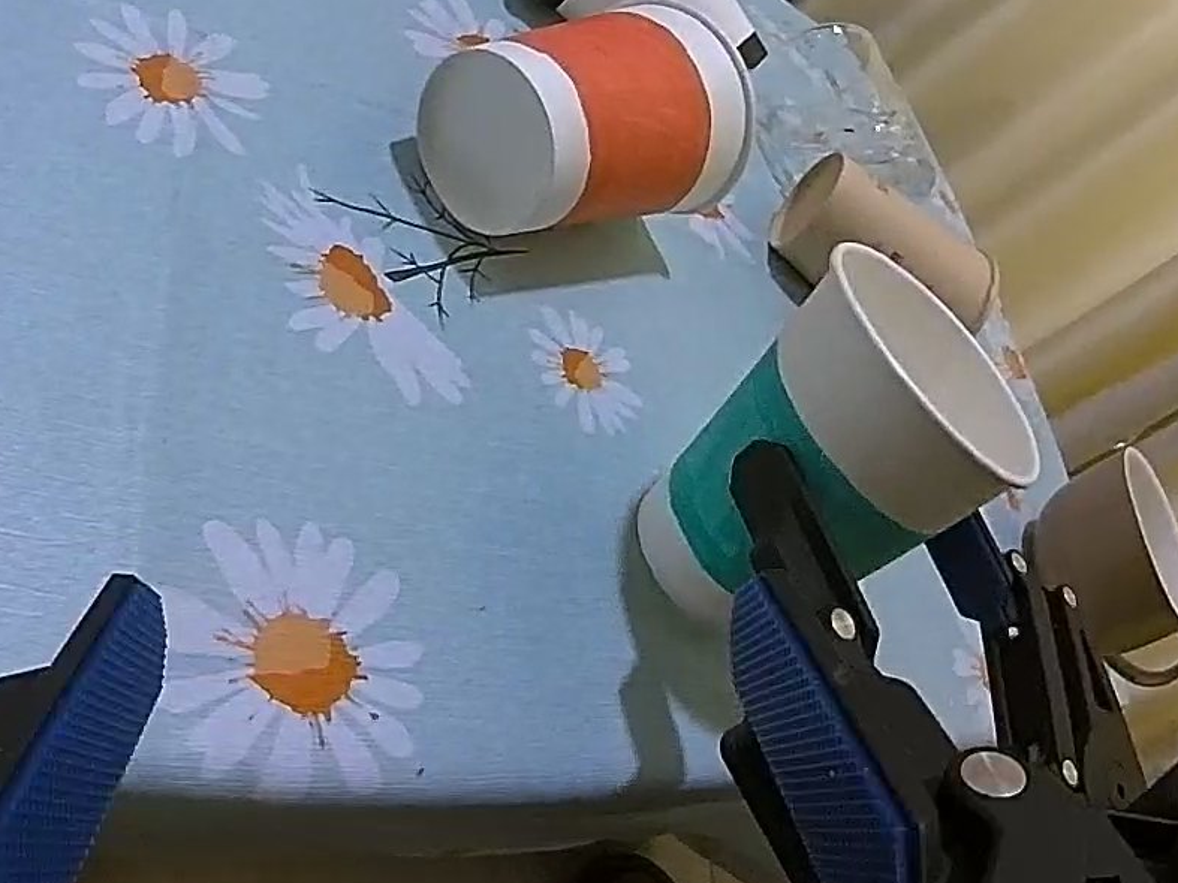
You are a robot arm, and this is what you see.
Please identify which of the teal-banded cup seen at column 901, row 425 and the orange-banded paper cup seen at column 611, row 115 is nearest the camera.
The teal-banded cup
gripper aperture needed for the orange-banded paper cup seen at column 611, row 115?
Approximately 2.3 inches
